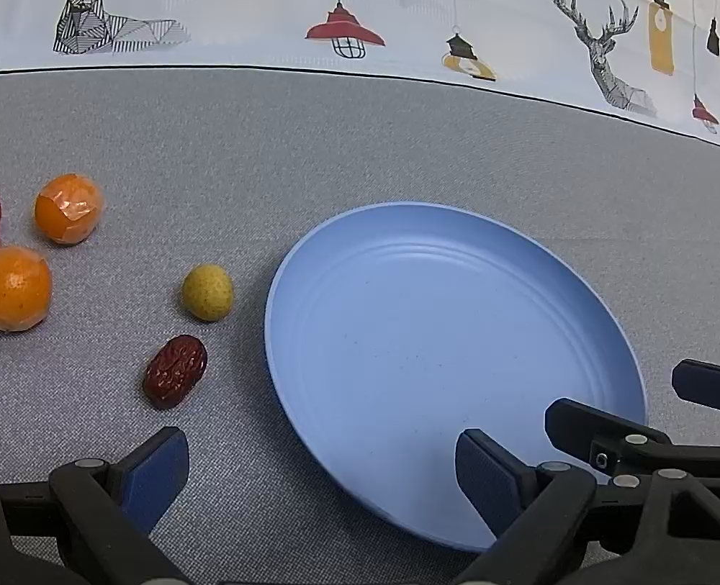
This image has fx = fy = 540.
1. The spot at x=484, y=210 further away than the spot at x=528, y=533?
Yes
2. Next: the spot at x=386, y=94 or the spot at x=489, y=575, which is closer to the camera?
Should be the spot at x=489, y=575.
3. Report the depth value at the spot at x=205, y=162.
Somewhere near 13.1 inches.
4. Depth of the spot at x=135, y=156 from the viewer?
The spot at x=135, y=156 sits about 12.5 inches away.
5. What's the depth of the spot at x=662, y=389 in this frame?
Roughly 11.8 inches from the viewpoint.
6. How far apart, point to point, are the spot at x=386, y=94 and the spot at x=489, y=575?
That's roughly 17.3 inches.
